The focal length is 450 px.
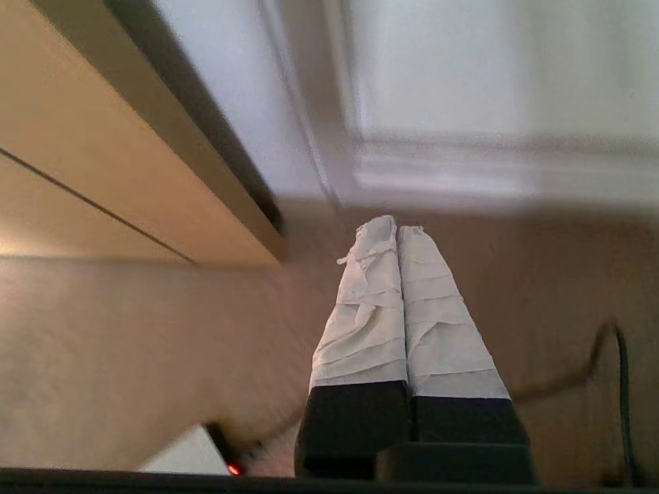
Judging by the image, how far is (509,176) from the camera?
700 millimetres

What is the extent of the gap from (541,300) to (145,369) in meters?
0.663

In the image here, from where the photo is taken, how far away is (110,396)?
73.3 centimetres

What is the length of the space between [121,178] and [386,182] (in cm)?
42.3

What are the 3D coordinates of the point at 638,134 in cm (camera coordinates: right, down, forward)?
(51.4, -18.8, 71.3)

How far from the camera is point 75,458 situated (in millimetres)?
707

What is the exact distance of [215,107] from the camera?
500mm

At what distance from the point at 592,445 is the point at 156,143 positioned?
0.718 metres

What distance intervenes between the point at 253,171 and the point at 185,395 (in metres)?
0.377

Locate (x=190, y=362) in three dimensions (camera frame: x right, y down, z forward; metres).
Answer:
(-0.229, 0.191, 0.737)

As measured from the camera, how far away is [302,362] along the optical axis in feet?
2.357

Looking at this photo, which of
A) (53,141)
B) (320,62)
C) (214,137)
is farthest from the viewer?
(214,137)

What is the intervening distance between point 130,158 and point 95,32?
0.134 metres

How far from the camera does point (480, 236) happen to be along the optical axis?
2.489 feet

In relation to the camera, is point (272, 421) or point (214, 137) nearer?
point (214, 137)

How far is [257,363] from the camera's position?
726mm

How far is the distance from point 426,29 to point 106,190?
24.24 inches

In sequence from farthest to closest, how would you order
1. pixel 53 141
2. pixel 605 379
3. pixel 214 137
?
pixel 605 379 > pixel 214 137 > pixel 53 141

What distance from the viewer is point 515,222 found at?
76.2 centimetres

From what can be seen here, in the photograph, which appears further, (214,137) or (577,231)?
(577,231)

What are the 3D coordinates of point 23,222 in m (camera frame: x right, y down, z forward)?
(-0.398, -0.032, 0.592)

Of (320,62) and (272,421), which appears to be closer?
(320,62)

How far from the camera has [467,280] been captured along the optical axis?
2.413ft
